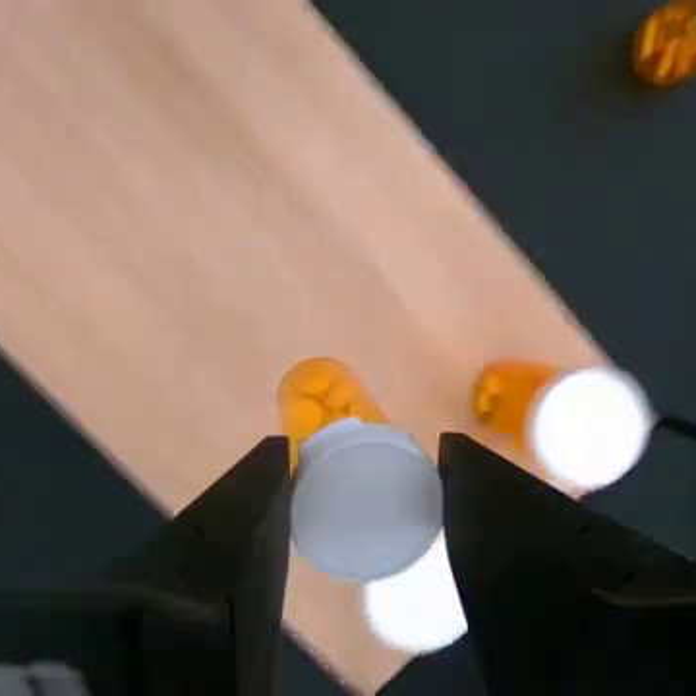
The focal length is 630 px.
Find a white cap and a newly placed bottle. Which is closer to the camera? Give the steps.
White cap: at (368, 490), depth ≈ 9.8 cm
Newly placed bottle: at (695, 35), depth ≈ 29.7 cm
Comparison: 9.8 < 29.7
Closer to the camera: white cap
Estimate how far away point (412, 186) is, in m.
0.280
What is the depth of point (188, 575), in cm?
6.0
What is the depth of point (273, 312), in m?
0.277
